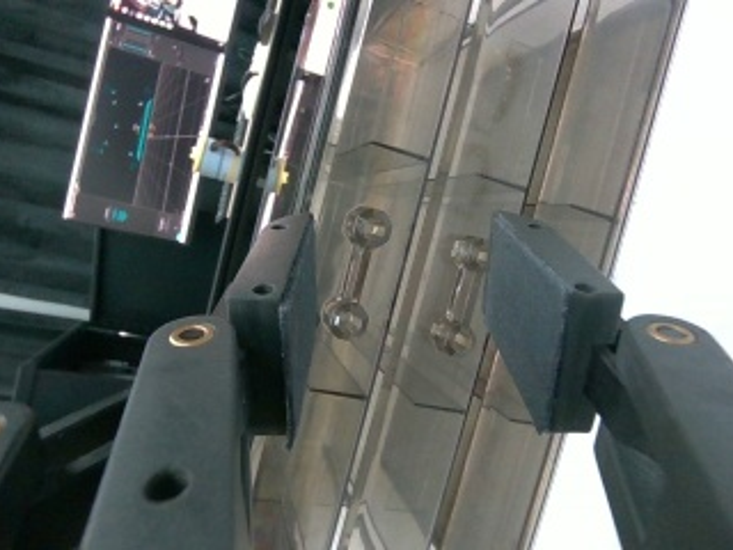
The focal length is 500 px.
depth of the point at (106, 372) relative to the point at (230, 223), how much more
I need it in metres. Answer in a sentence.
The point at (106, 372) is 0.389 m farther back.
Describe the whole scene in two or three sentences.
Two dark gripper fingers reach in from the bottom of the view, in front of a transparent, divided plastic piece with dumbbell-shaped clear handles. At the upper left, a lit screen shows a dark display with a grid and cyan marks. The far right of the view is bright white, while the left side is mostly dark.
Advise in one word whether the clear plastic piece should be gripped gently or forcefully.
Gently
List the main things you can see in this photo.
A dark two-fingered gripper, a clear plastic container with knobbed handles, and a lit screen are in view.
